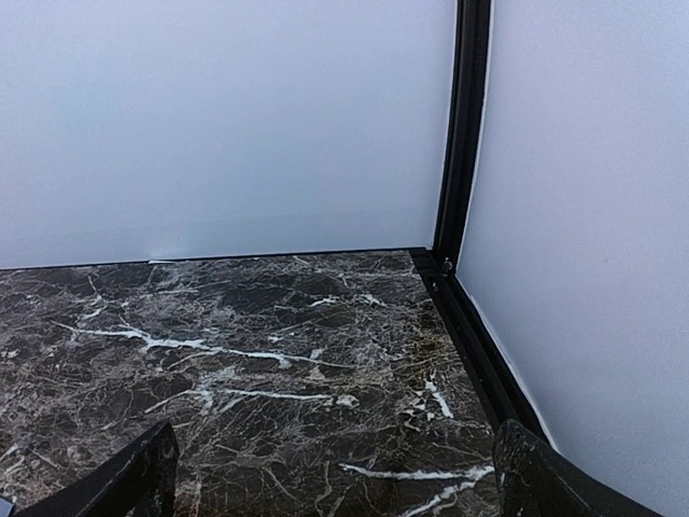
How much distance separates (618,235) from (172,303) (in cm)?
40.7

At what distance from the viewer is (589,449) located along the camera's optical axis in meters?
0.213

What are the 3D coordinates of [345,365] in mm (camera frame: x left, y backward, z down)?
(-9, -300, 89)

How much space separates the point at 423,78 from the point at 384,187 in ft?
0.478

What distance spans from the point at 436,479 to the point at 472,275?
29.8 centimetres

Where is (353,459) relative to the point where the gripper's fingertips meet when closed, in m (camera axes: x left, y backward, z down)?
(-0.012, -0.131, 0.083)

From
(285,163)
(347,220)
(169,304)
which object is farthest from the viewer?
(347,220)

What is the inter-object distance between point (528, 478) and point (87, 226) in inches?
21.24

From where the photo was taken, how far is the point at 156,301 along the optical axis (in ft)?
1.207

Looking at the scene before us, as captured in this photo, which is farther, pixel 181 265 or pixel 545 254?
pixel 181 265

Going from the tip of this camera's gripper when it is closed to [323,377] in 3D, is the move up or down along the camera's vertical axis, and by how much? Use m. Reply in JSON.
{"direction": "down", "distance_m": 0.044}

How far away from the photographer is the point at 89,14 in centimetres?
29.5

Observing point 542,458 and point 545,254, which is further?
point 545,254

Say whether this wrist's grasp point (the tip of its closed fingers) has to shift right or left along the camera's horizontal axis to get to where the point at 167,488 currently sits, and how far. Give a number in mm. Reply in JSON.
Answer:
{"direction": "left", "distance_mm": 48}

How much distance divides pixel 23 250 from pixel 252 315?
0.414 metres

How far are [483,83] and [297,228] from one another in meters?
0.294

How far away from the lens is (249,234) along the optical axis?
468 mm

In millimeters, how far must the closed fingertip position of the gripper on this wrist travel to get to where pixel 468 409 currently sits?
203

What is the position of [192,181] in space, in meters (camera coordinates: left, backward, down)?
(0.174, -0.422, -0.095)

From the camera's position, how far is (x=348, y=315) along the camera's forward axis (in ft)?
1.169

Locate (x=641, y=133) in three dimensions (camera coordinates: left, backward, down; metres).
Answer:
(-0.199, -0.173, -0.082)

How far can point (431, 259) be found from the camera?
0.487m

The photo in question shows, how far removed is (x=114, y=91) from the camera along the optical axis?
35.0 centimetres

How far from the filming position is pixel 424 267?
468 millimetres

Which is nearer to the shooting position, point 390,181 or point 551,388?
point 551,388

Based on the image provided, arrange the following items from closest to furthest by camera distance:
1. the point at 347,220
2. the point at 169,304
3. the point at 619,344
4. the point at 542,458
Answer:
the point at 542,458 < the point at 619,344 < the point at 169,304 < the point at 347,220

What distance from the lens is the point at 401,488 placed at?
0.205 m
